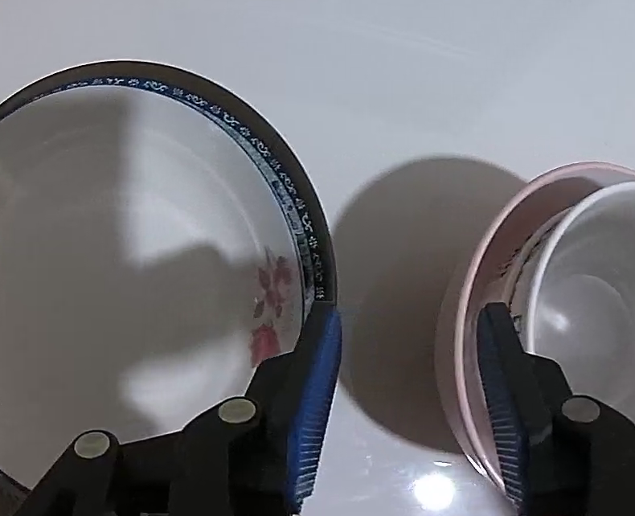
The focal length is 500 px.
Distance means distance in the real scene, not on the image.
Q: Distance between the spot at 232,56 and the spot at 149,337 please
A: Around 15.1cm
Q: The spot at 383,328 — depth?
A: Around 23.4cm
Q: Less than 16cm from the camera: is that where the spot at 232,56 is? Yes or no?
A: No
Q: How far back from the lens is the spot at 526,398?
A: Around 8.0cm
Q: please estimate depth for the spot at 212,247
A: Around 22.0cm
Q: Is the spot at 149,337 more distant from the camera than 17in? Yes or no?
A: No
